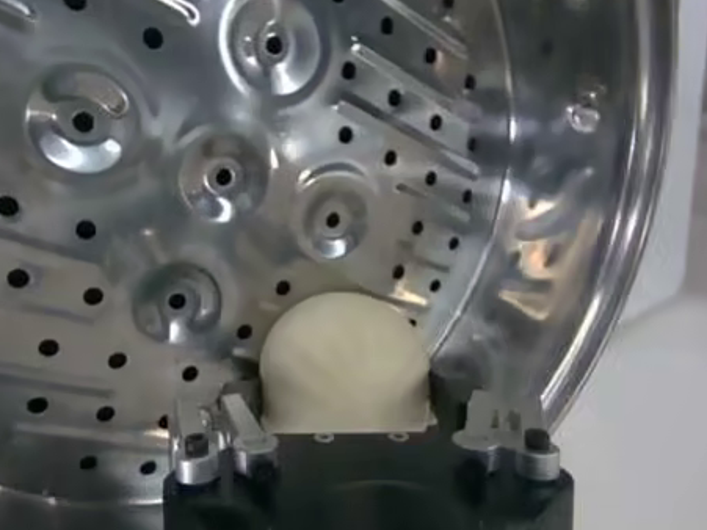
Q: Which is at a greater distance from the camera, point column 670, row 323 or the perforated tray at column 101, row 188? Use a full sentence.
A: Measured from the camera, the farther of point column 670, row 323 and the perforated tray at column 101, row 188 is point column 670, row 323.
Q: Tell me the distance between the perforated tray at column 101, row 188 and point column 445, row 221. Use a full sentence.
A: The perforated tray at column 101, row 188 and point column 445, row 221 are 0.152 m apart.
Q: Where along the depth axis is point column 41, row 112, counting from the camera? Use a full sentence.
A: The distance between the lens and point column 41, row 112 is 0.157 m.
